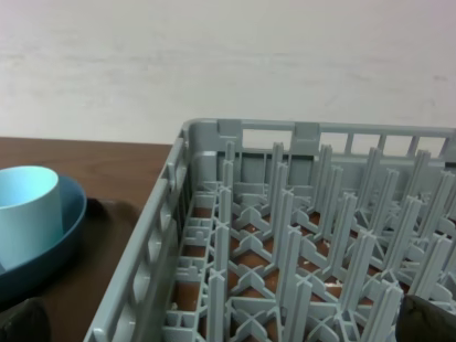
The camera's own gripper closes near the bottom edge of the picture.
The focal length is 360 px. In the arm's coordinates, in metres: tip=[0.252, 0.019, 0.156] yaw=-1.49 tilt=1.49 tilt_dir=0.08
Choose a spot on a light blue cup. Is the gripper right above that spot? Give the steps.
Light blue cup: at (18, 224)
Going straight down, the gripper lands: below the image
Gap right in the image ~ -0.163 m
Gap up in the image ~ 0.177 m
Image right, in the arm's axes = (cos(yaw), sin(yaw)) = (cos(-1.49), sin(-1.49)) = (0.081, -0.997)
Image up, in the arm's axes = (-sin(yaw), cos(yaw)) = (0.997, 0.081)
Move = gap right * image right + gap up * image up = -0.163 * (0.081, -0.997) + 0.177 * (0.997, 0.081) = (0.163, 0.177) m
New position = tip + move = (0.252, 0.019) + (0.163, 0.177) = (0.415, 0.196) m
Length of the move = sqrt(0.163**2 + 0.177**2) = 0.241 m
Lined up (within 0.02 m)? 0.241 >= 0.02, so no
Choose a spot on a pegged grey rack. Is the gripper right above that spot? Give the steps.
Pegged grey rack: at (386, 213)
Going straight down, the gripper lands: below the image
Gap right in the image ~ 0.182 m
Gap up in the image ~ 0.265 m
Image right, in the arm's axes = (cos(yaw), sin(yaw)) = (cos(-1.49), sin(-1.49)) = (0.081, -0.997)
Image up, in the arm's axes = (-sin(yaw), cos(yaw)) = (0.997, 0.081)
Move = gap right * image right + gap up * image up = 0.182 * (0.081, -0.997) + 0.265 * (0.997, 0.081) = (0.279, -0.160) m
New position = tip + move = (0.252, 0.019) + (0.279, -0.160) = (0.531, -0.141) m
Length of the move = sqrt(0.279**2 + (-0.160)**2) = 0.322 m
Lined up (within 0.02 m)? 0.322 >= 0.02, so no
